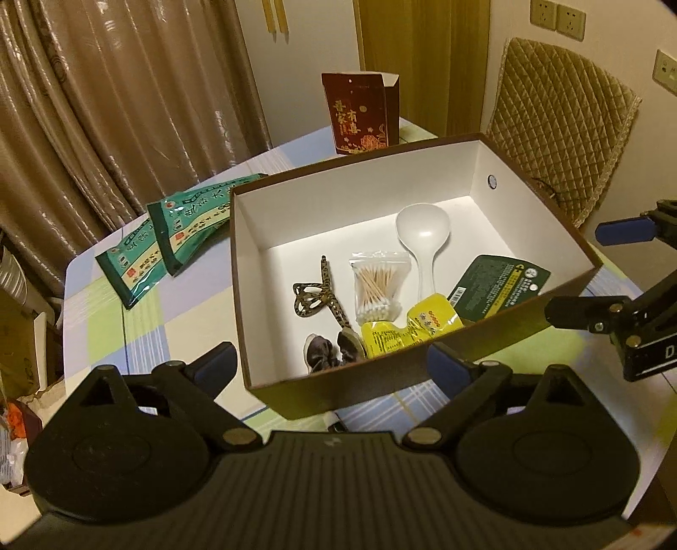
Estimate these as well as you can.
please estimate depth for the dark scrunchie seen at (325, 353) Answer: 30.1 centimetres.
Depth of the white spoon seen at (423, 241) from the viewer? Answer: 39.9 centimetres.
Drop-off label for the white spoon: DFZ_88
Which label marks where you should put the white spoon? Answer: The white spoon should go to the place labelled DFZ_88.
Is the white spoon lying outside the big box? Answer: No, the white spoon is inside the big box.
Estimate the distance that separates the leopard hair clip seen at (319, 291) and the box seen at (524, 177). Answer: 28.8 centimetres.
In this picture, how far from the camera is the green card seen at (497, 285)? Answer: 30.3 centimetres.
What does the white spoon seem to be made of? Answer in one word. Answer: Plastic
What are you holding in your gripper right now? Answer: Nothing.
